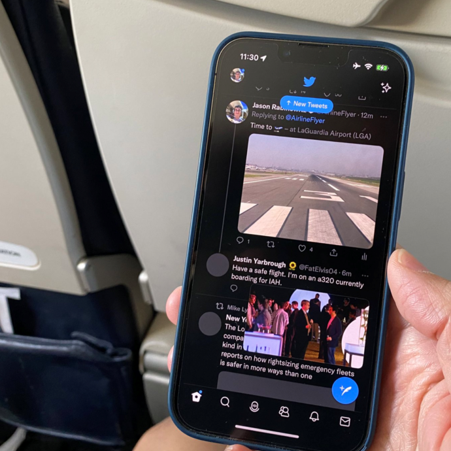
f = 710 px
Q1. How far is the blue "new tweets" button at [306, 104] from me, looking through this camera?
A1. 10.0in

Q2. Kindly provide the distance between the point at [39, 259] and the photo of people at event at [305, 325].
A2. 5.6in

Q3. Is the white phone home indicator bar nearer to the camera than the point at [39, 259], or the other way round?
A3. the white phone home indicator bar

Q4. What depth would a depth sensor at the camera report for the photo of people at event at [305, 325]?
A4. 10.2in

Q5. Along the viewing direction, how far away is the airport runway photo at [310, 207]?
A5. 10.1in

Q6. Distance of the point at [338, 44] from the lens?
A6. 9.7in

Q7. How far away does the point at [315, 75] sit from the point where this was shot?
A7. 9.9in

